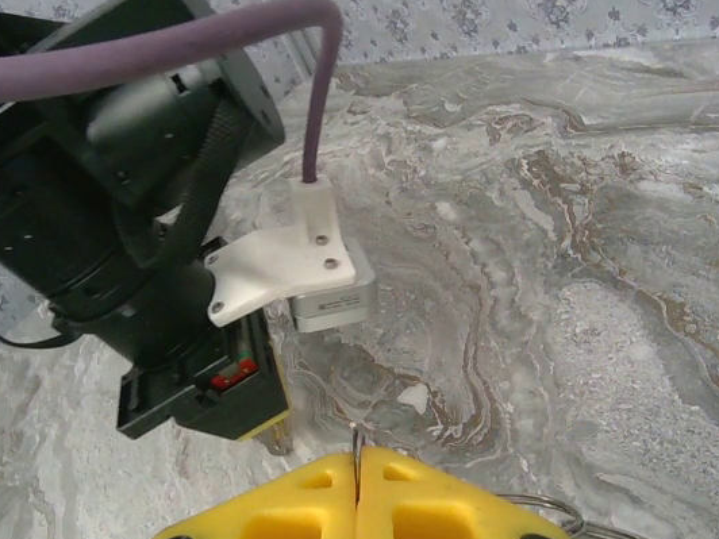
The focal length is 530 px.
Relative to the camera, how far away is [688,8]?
1.607 ft

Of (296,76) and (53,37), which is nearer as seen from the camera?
(53,37)

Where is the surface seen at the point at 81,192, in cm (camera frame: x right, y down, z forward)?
(-10.2, -2.8, 19.1)

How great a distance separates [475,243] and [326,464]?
33.1 centimetres

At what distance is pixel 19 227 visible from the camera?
0.595 ft

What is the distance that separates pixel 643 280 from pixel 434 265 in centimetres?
14.1

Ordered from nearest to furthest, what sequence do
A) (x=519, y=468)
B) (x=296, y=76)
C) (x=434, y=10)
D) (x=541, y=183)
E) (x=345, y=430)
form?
(x=519, y=468) → (x=345, y=430) → (x=541, y=183) → (x=434, y=10) → (x=296, y=76)

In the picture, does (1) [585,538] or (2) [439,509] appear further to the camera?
(1) [585,538]

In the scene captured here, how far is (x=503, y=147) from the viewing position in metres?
0.47

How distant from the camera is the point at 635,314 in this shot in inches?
11.84

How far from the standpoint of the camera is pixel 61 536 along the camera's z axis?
35.5 centimetres

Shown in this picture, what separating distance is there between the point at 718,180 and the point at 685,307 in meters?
0.11

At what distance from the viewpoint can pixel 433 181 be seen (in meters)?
0.48

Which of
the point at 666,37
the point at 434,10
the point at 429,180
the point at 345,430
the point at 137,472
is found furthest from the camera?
the point at 434,10

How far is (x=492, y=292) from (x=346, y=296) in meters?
0.15

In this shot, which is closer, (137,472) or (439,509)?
(439,509)

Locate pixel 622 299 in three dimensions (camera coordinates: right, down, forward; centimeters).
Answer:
(15.5, 1.8, 31.1)

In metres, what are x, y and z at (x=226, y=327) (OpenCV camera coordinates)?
(-0.060, 0.026, 0.238)

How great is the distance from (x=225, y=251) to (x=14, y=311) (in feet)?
1.81

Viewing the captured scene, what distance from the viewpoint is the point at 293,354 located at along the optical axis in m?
0.39

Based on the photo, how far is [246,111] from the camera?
17.3 centimetres

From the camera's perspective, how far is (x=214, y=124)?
0.17 metres
